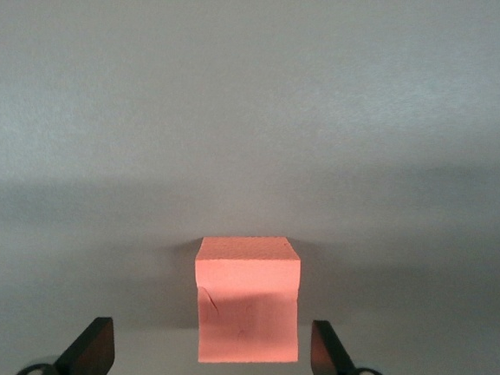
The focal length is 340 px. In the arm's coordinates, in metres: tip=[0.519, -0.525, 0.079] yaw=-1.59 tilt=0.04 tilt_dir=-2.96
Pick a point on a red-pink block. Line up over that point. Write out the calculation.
Red-pink block: at (247, 275)
Where the gripper would land: (215, 316)
Gap right in the picture ~ 0.018 m
Gap up in the picture ~ 0.023 m
Picture right, in the arm's axes = (cos(yaw), sin(yaw)) = (cos(-1.59), sin(-1.59)) = (-0.019, -1.000)
Picture up, in the arm's axes = (-sin(yaw), cos(yaw)) = (1.000, -0.019)
Move = gap right * picture right + gap up * picture up = 0.018 * (-0.019, -1.000) + 0.023 * (1.000, -0.019) = (0.023, -0.018) m
New position = tip + move = (0.519, -0.525) + (0.023, -0.018) = (0.542, -0.543) m
Distance to move = sqrt(0.023**2 + (-0.018)**2) = 0.029 m
Lined up already (within 0.02 m)? 0.029 >= 0.02, so no
